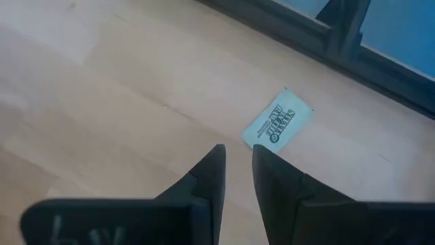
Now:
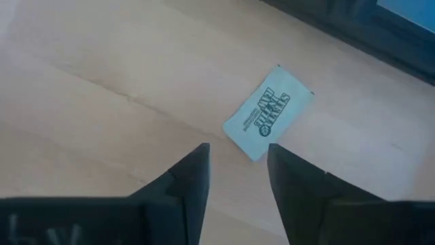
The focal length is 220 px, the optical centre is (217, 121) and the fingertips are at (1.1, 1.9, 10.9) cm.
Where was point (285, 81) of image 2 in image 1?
[291, 100]
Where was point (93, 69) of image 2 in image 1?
[144, 84]
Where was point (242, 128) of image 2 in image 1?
[256, 136]
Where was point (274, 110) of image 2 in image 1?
[282, 122]
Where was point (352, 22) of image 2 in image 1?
[344, 58]
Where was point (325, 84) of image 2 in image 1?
[323, 104]
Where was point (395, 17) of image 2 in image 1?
[375, 55]
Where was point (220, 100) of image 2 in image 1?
[240, 113]
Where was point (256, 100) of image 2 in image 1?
[268, 114]
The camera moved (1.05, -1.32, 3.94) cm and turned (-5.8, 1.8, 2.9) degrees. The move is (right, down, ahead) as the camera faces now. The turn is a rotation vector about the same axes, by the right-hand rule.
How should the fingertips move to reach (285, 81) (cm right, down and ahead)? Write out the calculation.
Match in image 1: (291, 100)
Lens distortion: small
Without the rotation = (291, 100) rotated by (5.8, -1.8, -2.9) degrees = (283, 74)
Disparity in y = 74 − 81 = -7 px, too small to triangulate
Estimated depth ≈ 15.2 cm
Right of the camera = (x − centre x) × depth ÷ focal length = (285 − 217) × 15.2 ÷ 220 = 4.7 cm
Down from the camera = (y − centre y) × depth ÷ focal length = (81 − 121) × 15.2 ÷ 220 = -2.8 cm
Offset = (right, down, depth) − fingertips = (4.7, -2.8, 15.2) − (1.1, 1.9, 10.9) = (3.6, -4.7, 4.3) cm
If I closed now, would that point be between the fingertips? no
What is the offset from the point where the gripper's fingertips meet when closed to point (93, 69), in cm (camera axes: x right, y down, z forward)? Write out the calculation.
Match in image 1: (144, 84)
Lens distortion: small
Without the rotation = (144, 84) rotated by (5.8, -1.8, -2.9) degrees = (132, 64)
Disparity in x = 132 − 93 = 39 px
Pixels from centre = 132 − 217 = -85 px
Depth = (focal length × move right − pixels from centre × move ahead) ÷ disparity = (220 × 1.05 − (-85) × 3.94) ÷ 39 = (231 − (-334.9)) ÷ 39 = 565.9 ÷ 39 = 14.5 cm
Right of the camera = (x − centre x) × depth ÷ focal length = (93 − 217) × 14.5 ÷ 220 = -8.2 cm
Down from the camera = (y − centre y) × depth ÷ focal length = (69 − 121) × 14.5 ÷ 220 = -3.4 cm
Offset = (right, down, depth) − fingertips = (-8.2, -3.4, 14.5) − (1.1, 1.9, 10.9) = (-9.3, -5.3, 3.6) cm
If I closed now, would that point be between the fingertips? no
